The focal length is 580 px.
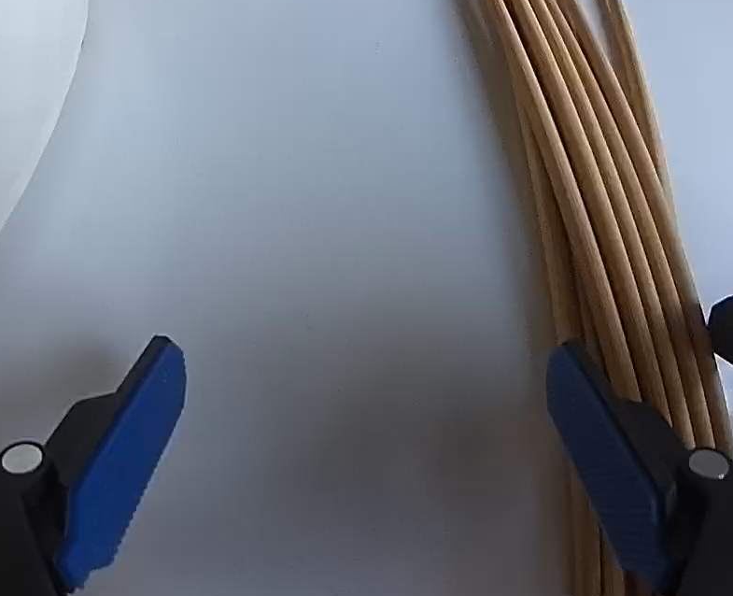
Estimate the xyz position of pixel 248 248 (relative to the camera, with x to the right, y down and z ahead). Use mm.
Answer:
(-32, -13, 154)

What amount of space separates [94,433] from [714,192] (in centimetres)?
20.3

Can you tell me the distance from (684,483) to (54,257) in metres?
0.159

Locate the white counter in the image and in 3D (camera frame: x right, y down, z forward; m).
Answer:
(293,131), at (-0.022, -0.049, 0.165)

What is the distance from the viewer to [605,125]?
16.8 cm

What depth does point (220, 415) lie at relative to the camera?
0.468 ft

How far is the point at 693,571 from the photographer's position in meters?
0.059

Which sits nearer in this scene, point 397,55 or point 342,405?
point 342,405

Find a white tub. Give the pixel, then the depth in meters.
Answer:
(22, 56), 0.105 meters

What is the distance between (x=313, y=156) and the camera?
163 mm

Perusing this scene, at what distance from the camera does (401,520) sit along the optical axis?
5.57 inches

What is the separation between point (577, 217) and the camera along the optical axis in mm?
157

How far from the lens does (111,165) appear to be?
155 millimetres

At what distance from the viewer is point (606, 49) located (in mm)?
188

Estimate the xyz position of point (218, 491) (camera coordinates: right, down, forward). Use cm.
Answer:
(-3.7, 5.1, 13.8)

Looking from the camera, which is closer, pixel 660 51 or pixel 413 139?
pixel 413 139

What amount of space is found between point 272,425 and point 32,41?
0.111 metres

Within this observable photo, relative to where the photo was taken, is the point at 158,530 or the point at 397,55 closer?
the point at 158,530

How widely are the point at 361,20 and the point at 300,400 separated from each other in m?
0.126
